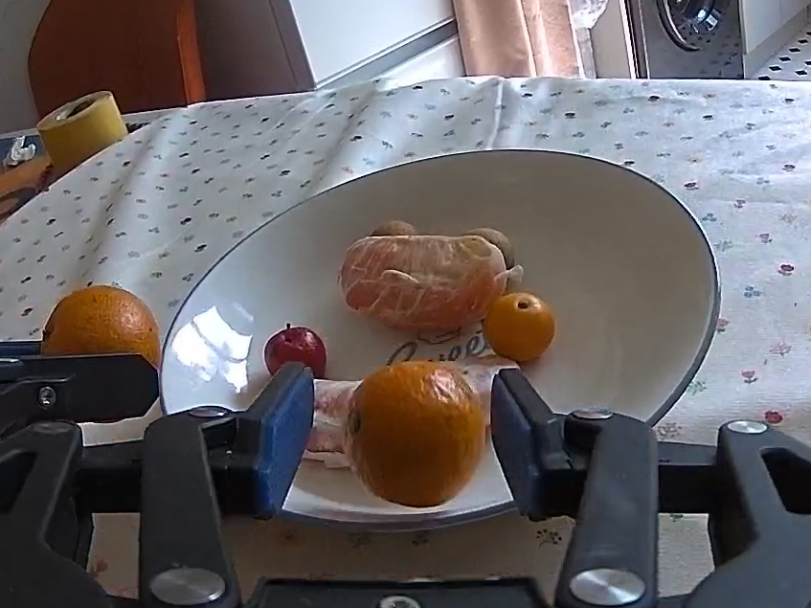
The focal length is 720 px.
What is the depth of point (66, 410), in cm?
14.3
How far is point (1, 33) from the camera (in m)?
1.245
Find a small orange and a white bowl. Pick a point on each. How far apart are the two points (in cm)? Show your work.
Small orange: pixel (519, 322), depth ≈ 25.0 cm
White bowl: pixel (619, 261), depth ≈ 27.1 cm
Difference across the image ≈ 4.8 cm
Depth difference = 27.1 - 25.0 = 2.1 cm
Distance = sqrt(difference across the image^2 + depth difference^2) = sqrt(4.8^2 + 2.1^2) = 5.2 cm
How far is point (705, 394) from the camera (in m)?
0.224
